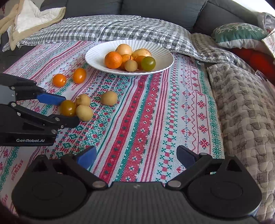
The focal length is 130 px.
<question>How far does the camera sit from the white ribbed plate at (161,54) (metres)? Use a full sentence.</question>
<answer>The depth of the white ribbed plate at (161,54) is 0.308 m.</answer>
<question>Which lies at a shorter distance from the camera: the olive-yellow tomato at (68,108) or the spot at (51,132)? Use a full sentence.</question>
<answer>The nearer to the camera, of the olive-yellow tomato at (68,108) and the spot at (51,132), is the spot at (51,132).</answer>
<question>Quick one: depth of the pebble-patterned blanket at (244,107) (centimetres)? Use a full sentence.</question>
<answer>The distance between the lens and the pebble-patterned blanket at (244,107) is 18.3 cm.</answer>
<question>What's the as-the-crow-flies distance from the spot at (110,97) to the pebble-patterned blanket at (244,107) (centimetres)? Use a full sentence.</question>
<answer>The pebble-patterned blanket at (244,107) lies at a distance from the spot at (110,97) of about 25.4 cm.</answer>
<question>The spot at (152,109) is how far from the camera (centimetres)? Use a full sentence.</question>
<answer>Along the camera's viewing axis, the spot at (152,109) is 21.7 cm out.</answer>
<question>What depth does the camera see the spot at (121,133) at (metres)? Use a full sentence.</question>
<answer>The camera sees the spot at (121,133) at a depth of 0.184 m.</answer>
